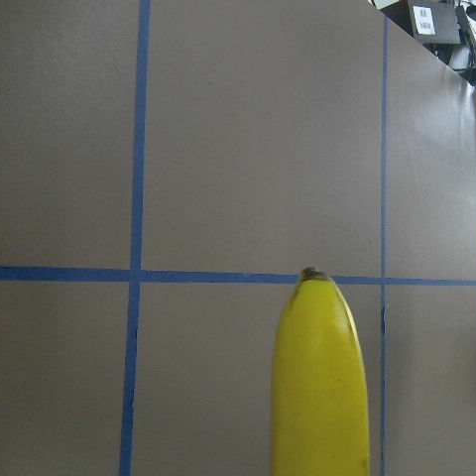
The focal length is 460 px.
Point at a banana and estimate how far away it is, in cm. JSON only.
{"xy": [319, 425], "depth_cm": 16.3}
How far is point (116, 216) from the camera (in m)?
0.37
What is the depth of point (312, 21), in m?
0.56
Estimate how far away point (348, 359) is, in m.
0.17
